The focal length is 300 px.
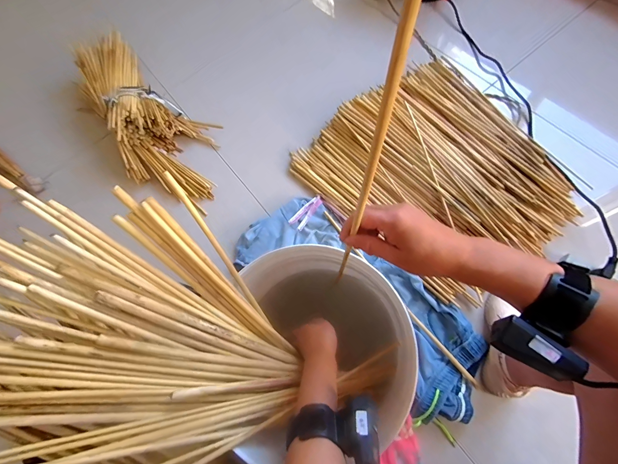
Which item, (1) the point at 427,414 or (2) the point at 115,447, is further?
(1) the point at 427,414

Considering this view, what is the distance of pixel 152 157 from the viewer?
3.242ft

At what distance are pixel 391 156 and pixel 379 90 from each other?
25.1 cm

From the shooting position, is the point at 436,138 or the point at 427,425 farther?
the point at 436,138

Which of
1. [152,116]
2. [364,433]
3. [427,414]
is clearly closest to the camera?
[364,433]

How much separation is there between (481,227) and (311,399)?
615mm

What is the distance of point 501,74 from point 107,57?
4.346 ft

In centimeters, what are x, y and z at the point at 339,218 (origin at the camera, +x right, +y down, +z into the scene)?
(8.6, -3.8, 84.7)

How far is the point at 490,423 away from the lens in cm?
65.9

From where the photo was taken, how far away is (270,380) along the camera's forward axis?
1.433ft

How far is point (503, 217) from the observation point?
0.73m

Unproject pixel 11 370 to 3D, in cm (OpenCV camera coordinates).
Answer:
(-32.0, 14.9, 32.9)

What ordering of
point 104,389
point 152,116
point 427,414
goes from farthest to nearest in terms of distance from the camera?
point 152,116
point 427,414
point 104,389

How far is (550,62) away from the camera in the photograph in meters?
1.38

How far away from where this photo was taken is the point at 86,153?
1152 millimetres

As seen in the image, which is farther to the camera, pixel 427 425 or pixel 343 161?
pixel 343 161

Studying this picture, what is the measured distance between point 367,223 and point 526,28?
1.57 m

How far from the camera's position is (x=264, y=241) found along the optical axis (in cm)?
85.3

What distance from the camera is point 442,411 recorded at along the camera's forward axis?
2.109 feet

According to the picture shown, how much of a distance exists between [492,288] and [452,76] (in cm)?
89.5

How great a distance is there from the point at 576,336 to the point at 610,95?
163.9cm

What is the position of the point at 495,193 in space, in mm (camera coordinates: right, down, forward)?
(474, -98, 755)

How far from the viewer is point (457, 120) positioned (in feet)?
2.84
